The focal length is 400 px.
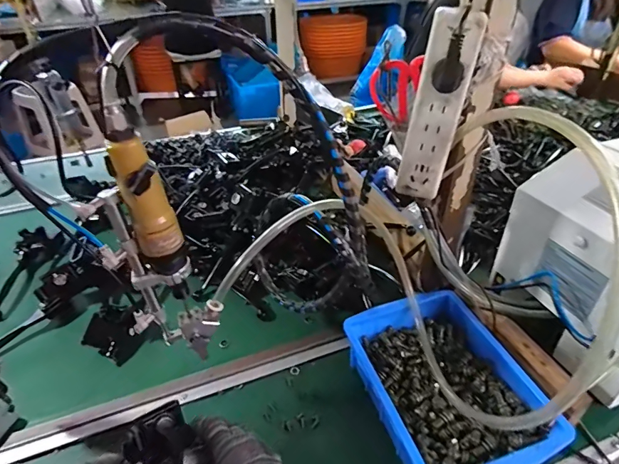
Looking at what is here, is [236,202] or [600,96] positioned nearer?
[236,202]

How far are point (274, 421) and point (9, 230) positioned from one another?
2.334 feet

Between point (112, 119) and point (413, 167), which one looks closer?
point (112, 119)

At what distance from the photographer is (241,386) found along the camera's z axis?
1.883 ft

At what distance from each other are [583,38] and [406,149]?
1741 millimetres

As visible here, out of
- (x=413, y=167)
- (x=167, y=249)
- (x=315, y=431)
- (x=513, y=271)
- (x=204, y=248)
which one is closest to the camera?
(x=167, y=249)

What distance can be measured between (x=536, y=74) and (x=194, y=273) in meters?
1.32

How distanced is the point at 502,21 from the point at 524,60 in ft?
5.60

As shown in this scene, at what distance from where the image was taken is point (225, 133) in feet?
4.11

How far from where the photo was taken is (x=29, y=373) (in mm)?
616

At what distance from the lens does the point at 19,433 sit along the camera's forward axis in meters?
0.53

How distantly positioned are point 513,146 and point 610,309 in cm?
88.4

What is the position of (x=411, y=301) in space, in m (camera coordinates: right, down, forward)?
(0.149, 0.101, 0.589)

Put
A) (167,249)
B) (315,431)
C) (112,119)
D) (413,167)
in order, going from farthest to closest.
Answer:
(315,431), (413,167), (167,249), (112,119)

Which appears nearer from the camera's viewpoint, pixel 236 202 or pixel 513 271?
pixel 513 271

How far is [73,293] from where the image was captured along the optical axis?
27.61 inches

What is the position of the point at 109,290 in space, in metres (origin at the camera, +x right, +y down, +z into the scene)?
(-0.355, 0.104, 0.722)

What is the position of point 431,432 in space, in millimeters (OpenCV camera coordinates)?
(145, 238, 479)

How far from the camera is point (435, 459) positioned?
443 millimetres

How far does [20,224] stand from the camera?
865 mm

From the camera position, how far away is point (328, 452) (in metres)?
0.50

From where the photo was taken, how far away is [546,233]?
538mm

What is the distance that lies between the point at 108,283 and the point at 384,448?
1.747ft
